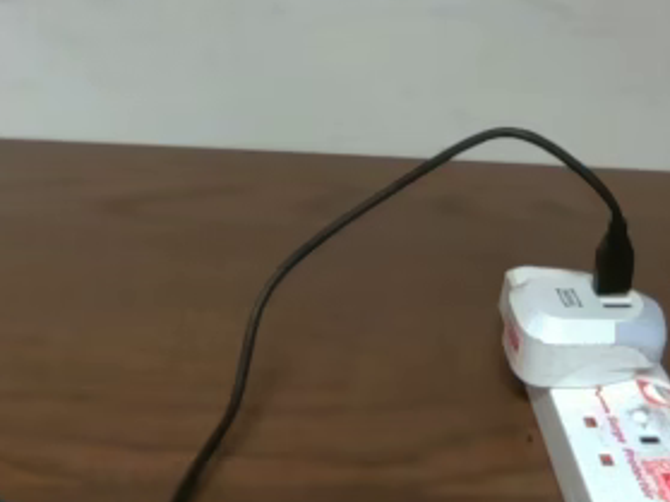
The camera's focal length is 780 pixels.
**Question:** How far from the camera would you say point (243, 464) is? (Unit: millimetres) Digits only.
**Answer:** 333

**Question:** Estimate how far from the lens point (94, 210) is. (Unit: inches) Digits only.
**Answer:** 20.9

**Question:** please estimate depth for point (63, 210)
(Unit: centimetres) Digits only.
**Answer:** 53.0

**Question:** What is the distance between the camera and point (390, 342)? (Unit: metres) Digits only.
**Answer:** 0.413

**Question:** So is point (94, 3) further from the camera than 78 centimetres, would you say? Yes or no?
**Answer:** no

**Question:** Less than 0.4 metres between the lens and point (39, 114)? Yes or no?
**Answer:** no

